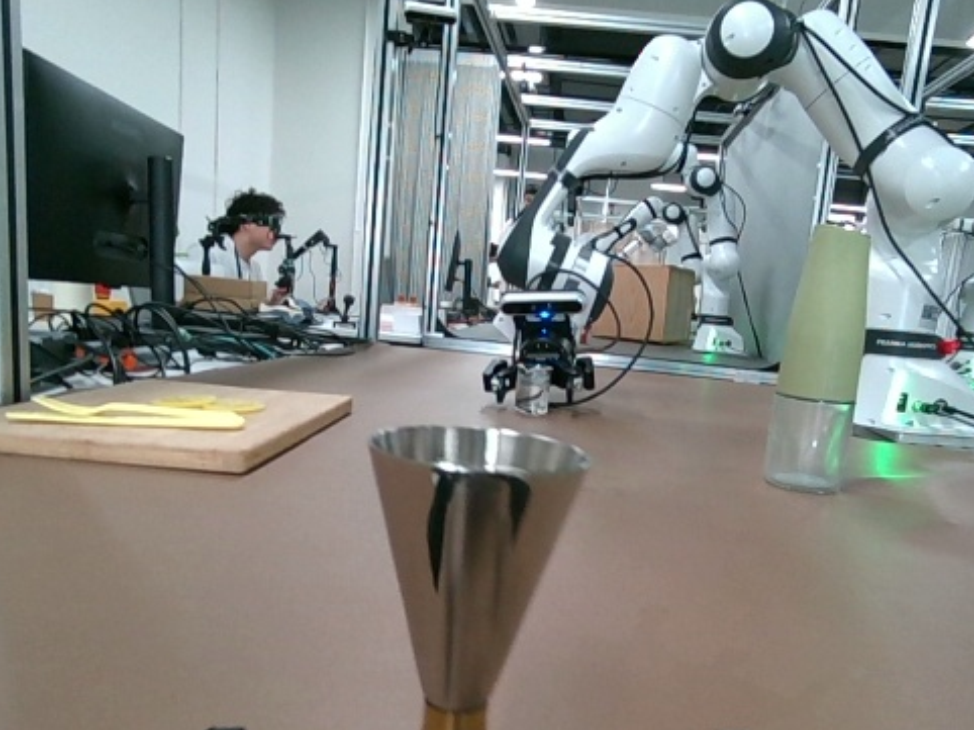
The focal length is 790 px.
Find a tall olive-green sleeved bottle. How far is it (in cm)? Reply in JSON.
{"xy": [811, 427], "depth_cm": 69.6}
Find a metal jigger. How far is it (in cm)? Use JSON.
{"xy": [473, 498], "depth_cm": 14.1}
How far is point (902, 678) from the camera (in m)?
0.333
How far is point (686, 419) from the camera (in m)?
1.103
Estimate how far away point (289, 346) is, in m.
1.649
